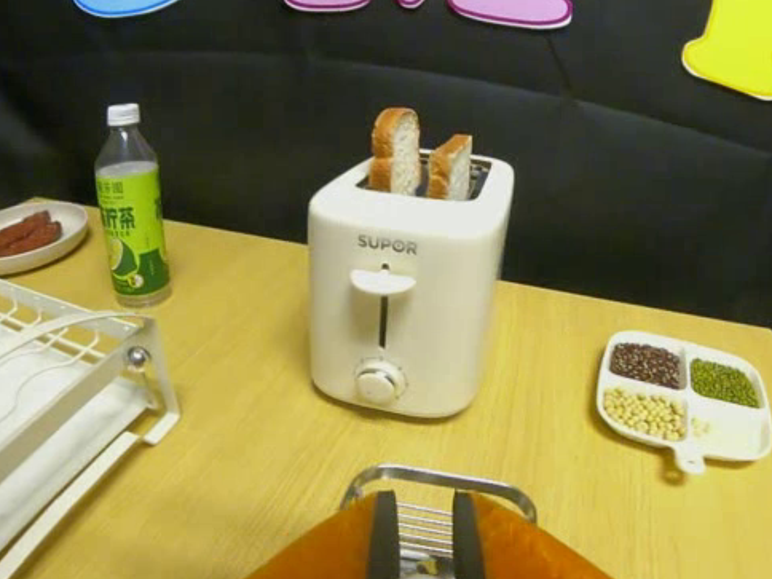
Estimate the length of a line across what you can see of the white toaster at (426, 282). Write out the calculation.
Real size ≈ 11.8 cm
Edges: (309, 263), (493, 294)
Size in the image = √((493 - 309)² + (294 - 263)²) = 187 px
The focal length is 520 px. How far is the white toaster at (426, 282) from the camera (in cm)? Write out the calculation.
Distance from the camera = focal length · real size / size in the image = 520 · 11.8 / 187 = 32.8 cm
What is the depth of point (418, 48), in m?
0.56
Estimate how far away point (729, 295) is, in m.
0.70
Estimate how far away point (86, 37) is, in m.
0.56
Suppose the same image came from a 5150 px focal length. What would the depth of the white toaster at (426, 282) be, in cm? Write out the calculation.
Distance from the camera = focal length · real size / size in the image = 5150 · 11.8 / 187 = 325.0 cm
